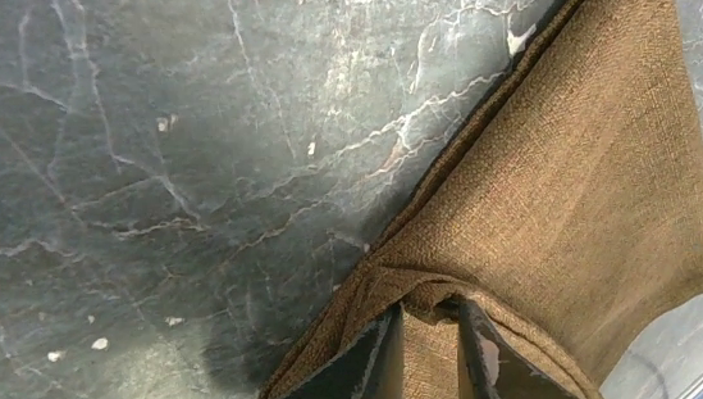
dist point (611, 117) to point (56, 143) (inches) = 6.0
point (48, 119) observed depth (inches) = 3.6
range to point (533, 63) (inches) = 5.8
foreground pick, point (611, 117) vs point (647, 158) = point (611, 117)
point (489, 302) z-depth (inches) = 6.7
point (647, 320) z distance from camera (inches) = 12.7
point (56, 143) depth estimate (inches) = 3.6
